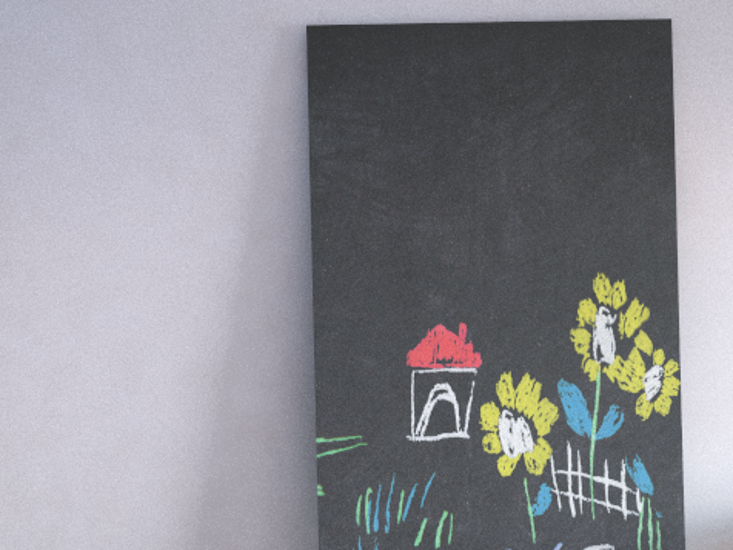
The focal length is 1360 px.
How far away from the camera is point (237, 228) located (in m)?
3.67

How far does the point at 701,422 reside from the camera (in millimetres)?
3793

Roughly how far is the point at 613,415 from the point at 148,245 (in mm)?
1300

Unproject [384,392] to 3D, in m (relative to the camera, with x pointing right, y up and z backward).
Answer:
(0.05, -0.30, -3.56)

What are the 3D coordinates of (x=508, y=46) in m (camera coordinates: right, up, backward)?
(0.36, 0.58, -3.74)

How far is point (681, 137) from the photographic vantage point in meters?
3.83

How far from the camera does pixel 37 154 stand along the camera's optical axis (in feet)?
11.9

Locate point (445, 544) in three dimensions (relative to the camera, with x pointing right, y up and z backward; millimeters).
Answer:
(209, -697, -3524)

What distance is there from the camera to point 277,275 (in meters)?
3.68

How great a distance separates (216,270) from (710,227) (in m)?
1.33

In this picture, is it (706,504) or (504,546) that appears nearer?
(504,546)

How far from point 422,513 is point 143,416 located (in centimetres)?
79

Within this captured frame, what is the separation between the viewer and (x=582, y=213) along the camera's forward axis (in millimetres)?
3701

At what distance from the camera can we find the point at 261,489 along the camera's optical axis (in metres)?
3.64

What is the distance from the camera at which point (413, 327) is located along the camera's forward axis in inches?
142

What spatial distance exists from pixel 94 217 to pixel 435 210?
896 mm

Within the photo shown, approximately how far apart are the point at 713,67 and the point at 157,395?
67.4 inches

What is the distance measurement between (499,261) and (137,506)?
1155mm

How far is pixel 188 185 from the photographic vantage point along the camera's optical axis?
12.0ft
